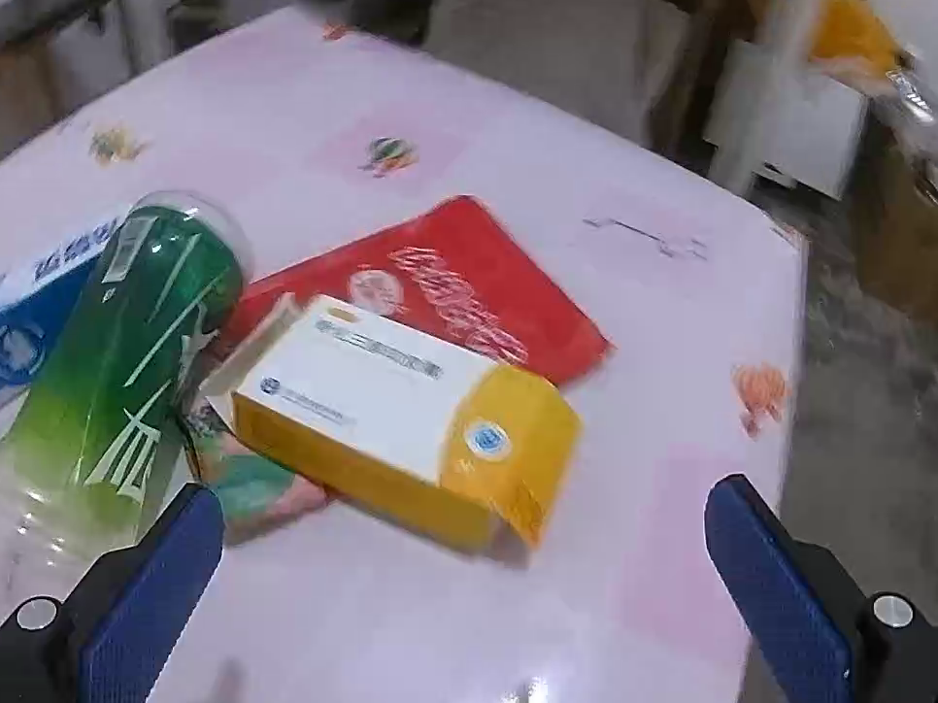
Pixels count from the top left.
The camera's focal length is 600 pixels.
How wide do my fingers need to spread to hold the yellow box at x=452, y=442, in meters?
roughly 0.076m
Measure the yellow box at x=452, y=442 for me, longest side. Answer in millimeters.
Around 131mm, longest side.
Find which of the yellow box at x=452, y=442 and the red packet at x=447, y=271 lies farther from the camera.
The red packet is deeper.
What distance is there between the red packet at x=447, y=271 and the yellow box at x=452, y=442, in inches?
5.0in or so.
